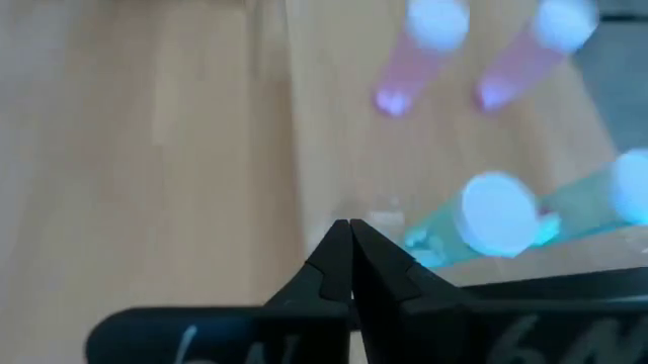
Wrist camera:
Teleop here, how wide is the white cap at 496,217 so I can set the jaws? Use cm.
2.7 cm
